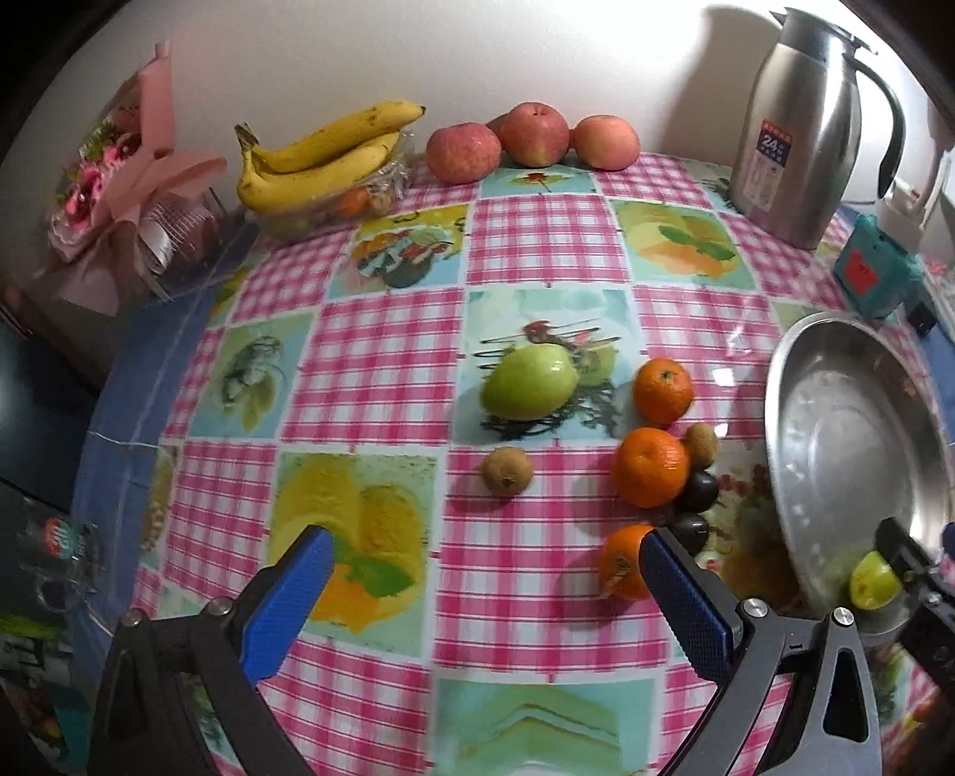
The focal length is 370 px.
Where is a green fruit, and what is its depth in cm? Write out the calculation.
Position in the image: (535, 378)
Endpoints: (481, 402), (573, 366)
Size in pixels = √((573 - 481)² + (402 - 366)²) = 99 px
Real size ≈ 5.3 cm
Distance = focal length · real size / size in pixels = 370 · 5.3 / 99 = 19.8 cm
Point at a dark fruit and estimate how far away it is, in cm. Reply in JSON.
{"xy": [701, 491], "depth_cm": 16.0}
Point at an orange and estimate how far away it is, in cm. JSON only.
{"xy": [651, 462], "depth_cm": 16.0}
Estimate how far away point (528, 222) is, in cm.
28.5
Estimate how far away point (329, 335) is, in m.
0.266
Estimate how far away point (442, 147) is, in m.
0.292
